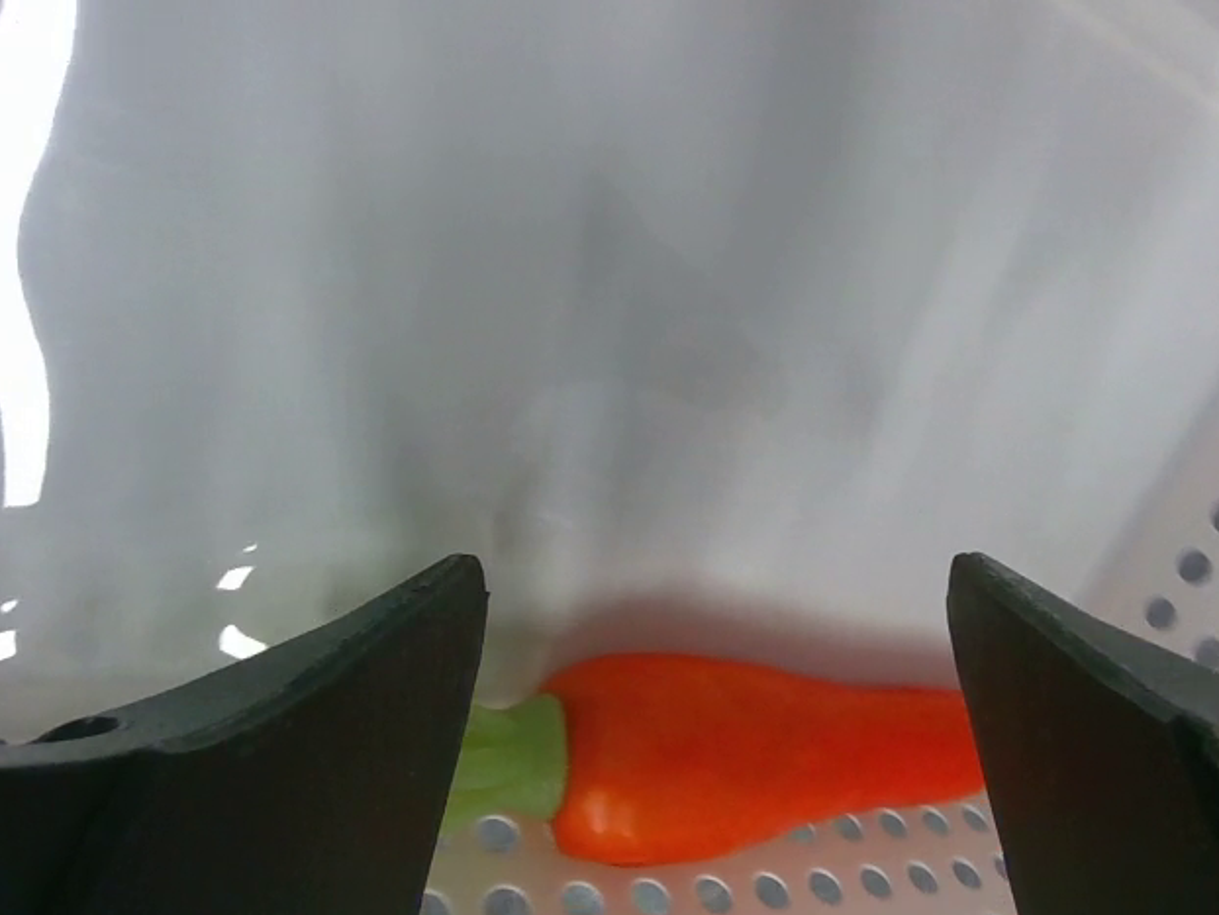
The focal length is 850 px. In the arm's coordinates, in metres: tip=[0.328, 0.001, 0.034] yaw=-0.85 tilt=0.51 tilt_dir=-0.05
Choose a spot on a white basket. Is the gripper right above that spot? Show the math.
White basket: at (690, 298)
Where the gripper would land: (670, 497)
Error right in the picture ≈ 0.004 m
Error up in the picture ≈ 0.041 m
Picture right, in the arm's axes = (cos(yaw), sin(yaw)) = (cos(-0.85), sin(-0.85)) = (0.660, -0.751)
Picture up, in the arm's axes = (-sin(yaw), cos(yaw)) = (0.751, 0.660)
Move = error right · picture right + error up · picture up = 0.004 · (0.660, -0.751) + 0.041 · (0.751, 0.660) = (0.033, 0.024) m
Target = tip + move = (0.328, 0.001) + (0.033, 0.024) = (0.361, 0.025) m
Length of the move = √(0.033² + 0.024²) = 0.041 m
Lined up (within 0.02 m)? 0.041 ≥ 0.02, so no
